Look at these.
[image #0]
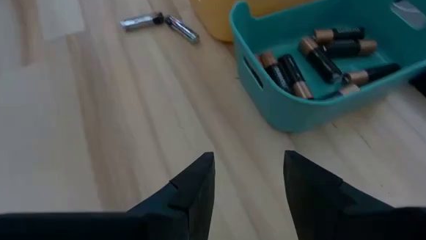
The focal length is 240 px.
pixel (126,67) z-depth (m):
0.22
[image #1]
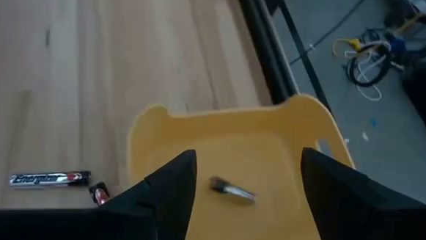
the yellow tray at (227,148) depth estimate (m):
0.21
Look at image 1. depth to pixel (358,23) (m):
2.09
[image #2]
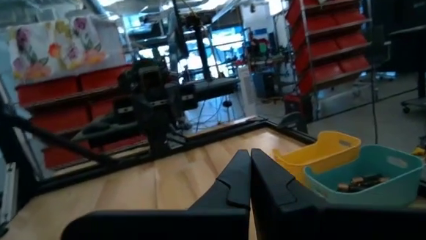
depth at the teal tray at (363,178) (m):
0.39
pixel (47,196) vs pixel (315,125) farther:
pixel (315,125)
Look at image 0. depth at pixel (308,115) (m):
0.15
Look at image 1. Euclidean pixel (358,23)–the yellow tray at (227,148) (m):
2.45
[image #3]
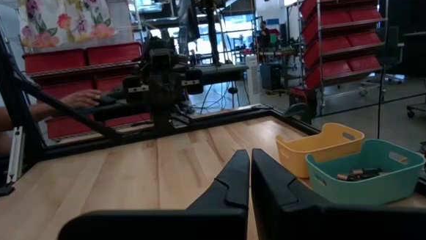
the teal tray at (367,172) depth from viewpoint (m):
0.40
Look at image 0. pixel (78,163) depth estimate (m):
0.18
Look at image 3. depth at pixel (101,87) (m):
2.45
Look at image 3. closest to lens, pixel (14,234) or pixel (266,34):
pixel (14,234)
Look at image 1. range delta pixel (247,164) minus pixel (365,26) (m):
-1.90
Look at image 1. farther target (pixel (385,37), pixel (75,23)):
pixel (385,37)
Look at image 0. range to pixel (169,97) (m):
0.21
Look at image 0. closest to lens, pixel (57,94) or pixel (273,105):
pixel (273,105)
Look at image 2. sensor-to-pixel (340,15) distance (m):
3.30
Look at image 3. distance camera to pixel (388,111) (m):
3.09
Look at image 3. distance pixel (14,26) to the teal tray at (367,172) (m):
3.70
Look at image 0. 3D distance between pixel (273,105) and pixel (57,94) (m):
0.18
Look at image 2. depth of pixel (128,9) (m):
4.26
